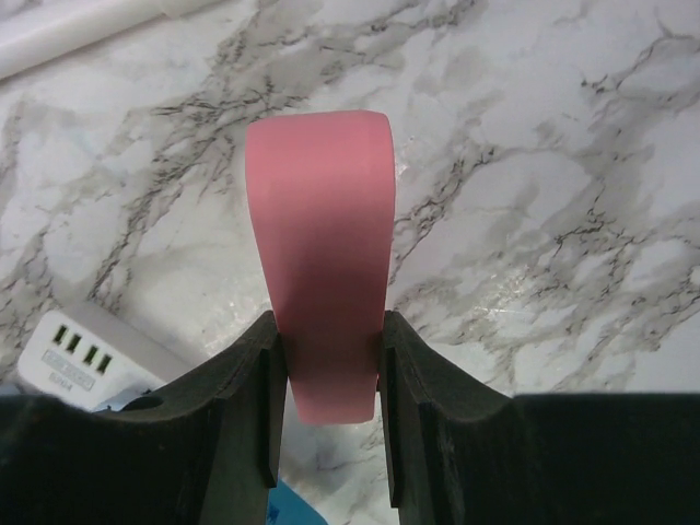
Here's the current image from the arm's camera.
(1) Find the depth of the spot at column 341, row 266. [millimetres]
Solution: About 97 mm from the camera.
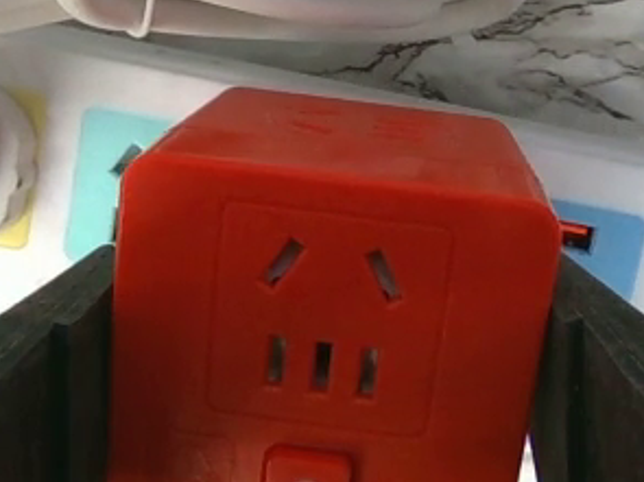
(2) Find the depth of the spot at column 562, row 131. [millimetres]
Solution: About 180 mm from the camera.
